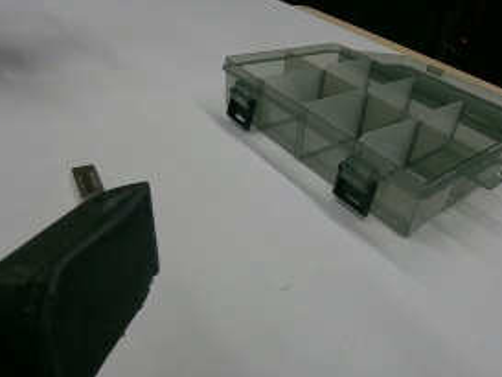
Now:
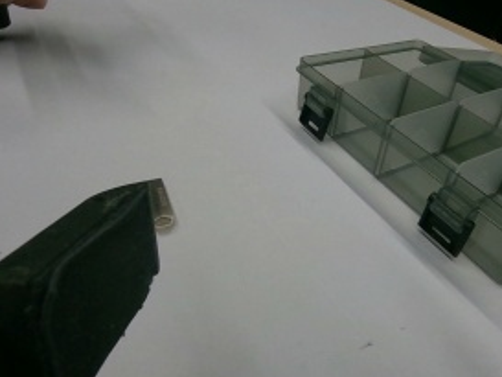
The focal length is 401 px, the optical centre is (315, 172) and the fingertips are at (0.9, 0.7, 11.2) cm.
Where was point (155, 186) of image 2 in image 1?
[87, 171]
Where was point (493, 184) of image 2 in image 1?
[399, 156]
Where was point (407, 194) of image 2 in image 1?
[325, 171]
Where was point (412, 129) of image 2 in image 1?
[326, 113]
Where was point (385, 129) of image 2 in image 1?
[301, 112]
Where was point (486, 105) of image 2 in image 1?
[392, 94]
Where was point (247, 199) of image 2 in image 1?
[176, 180]
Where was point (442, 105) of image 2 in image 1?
[350, 92]
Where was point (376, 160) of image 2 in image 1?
[295, 142]
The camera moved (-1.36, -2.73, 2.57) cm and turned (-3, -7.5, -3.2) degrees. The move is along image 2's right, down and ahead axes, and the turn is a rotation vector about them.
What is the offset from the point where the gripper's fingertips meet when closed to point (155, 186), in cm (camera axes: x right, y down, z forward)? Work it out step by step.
Match in image 1: (87, 171)
Lens distortion: small
With the camera's turn undone = (87, 171) rotated by (3, 7.5, 3.2) degrees = (153, 140)
Parallax in y = 140 - 186 = -46 px
Pixels from centre = 140 - 172 = -32 px
Depth = (focal length × move down - pixels from centre × move ahead) / parallax = (401 × (-2.73) - (-32) × 2.57) / (-46) = (-1094.73 - (-82.24)) / (-46) = -1012.49 / (-46) = 22.0 cm
Right of the camera = (x - centre x) × depth / focal length = (155 - 315) × 22.0 / 401 = -8.8 cm
Down from the camera = (y - centre y) × depth / focal length = (186 - 172) × 22.0 / 401 = 0.8 cm
From the fingertips = (right, down, depth) - fingertips = (-8.8, 0.8, 22.0) - (0.9, 0.7, 11.2) = (-9.7, 0.1, 10.8) cm
Between the fingers? no
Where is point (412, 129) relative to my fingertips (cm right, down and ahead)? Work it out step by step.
Match in image 1: (326, 113)
Lens distortion: small
With the camera's turn undone = (326, 113) rotated by (3, 7.5, 3.2) degrees = (383, 93)
Parallax in y = 93 - 129 = -36 px
Pixels from centre = 93 - 172 = -79 px
Depth = (focal length × move down - pixels from centre × move ahead) / parallax = (401 × (-2.73) - (-79) × 2.57) / (-36) = (-1094.73 - (-203.03)) / (-36) = -891.7 / (-36) = 24.8 cm
Right of the camera = (x - centre x) × depth / focal length = (412 - 315) × 24.8 / 401 = 6.0 cm
Down from the camera = (y - centre y) × depth / focal length = (129 - 172) × 24.8 / 401 = -2.7 cm
From the fingertips = (right, down, depth) - fingertips = (6.0, -2.7, 24.8) - (0.9, 0.7, 11.2) = (5.1, -3.4, 13.6) cm
Between the fingers? no
